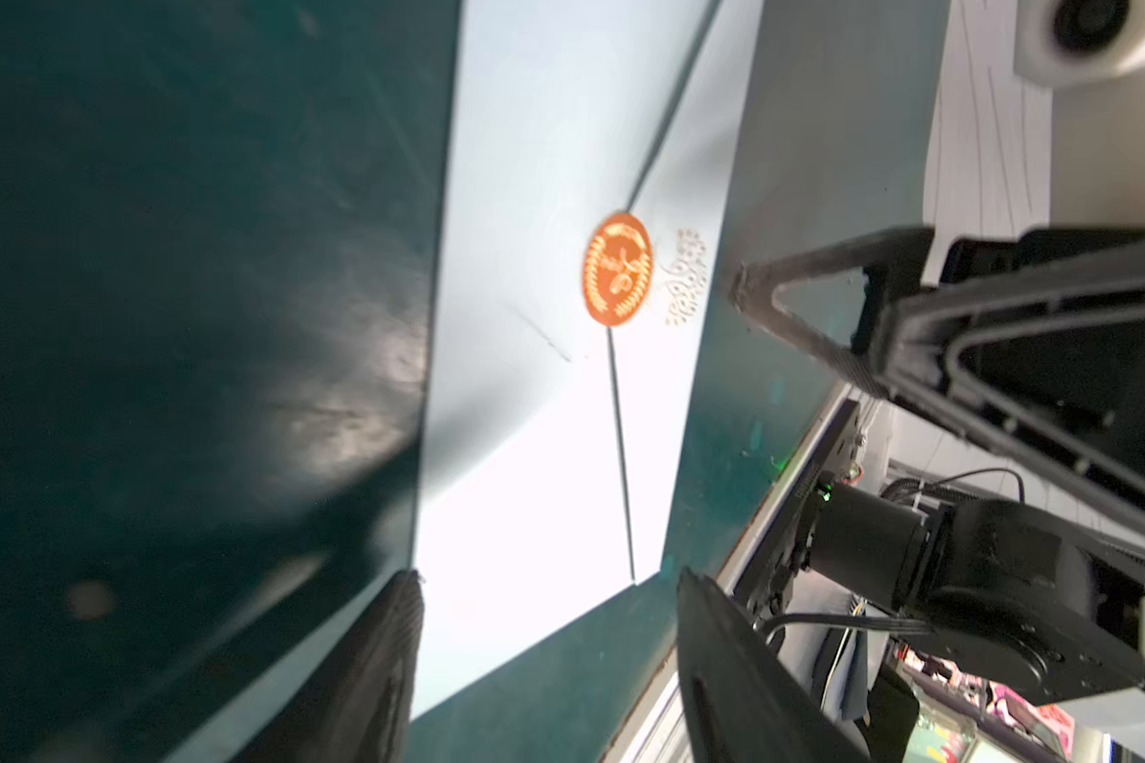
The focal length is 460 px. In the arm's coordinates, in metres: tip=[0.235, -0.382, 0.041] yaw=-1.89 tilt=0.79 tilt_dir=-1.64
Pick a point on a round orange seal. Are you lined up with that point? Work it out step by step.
Round orange seal: at (617, 263)
Where the gripper would land if lowered straight down: (467, 523)
Error right in the picture ≈ 0.055 m
Error up in the picture ≈ 0.056 m
Picture right, in the arm's axes = (cos(yaw), sin(yaw)) = (cos(-1.89), sin(-1.89)) = (-0.314, -0.949)
Picture up, in the arm's axes = (-sin(yaw), cos(yaw)) = (0.949, -0.314)
Move = error right × picture right + error up × picture up = 0.055 × (-0.314, -0.949) + 0.056 × (0.949, -0.314) = (0.036, -0.070) m
Goal = tip + move = (0.235, -0.382) + (0.036, -0.070) = (0.271, -0.452) m
Distance to move = √(0.036² + (-0.070)²) = 0.079 m
Lined up (within 0.02 m)? 0.079 ≥ 0.02, so no
